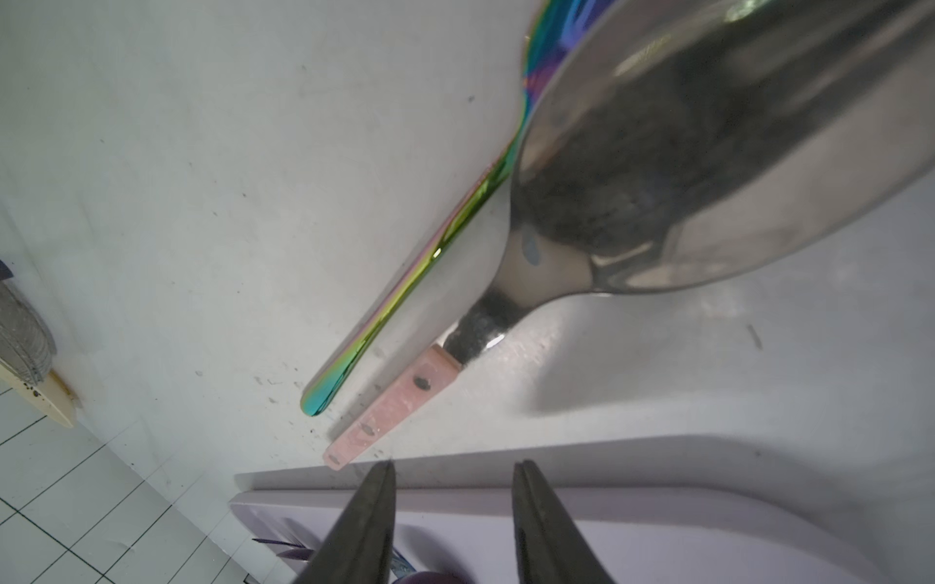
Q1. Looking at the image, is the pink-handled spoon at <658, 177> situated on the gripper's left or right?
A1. right

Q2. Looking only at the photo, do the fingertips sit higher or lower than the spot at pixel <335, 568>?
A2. higher

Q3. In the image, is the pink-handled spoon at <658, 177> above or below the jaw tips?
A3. above

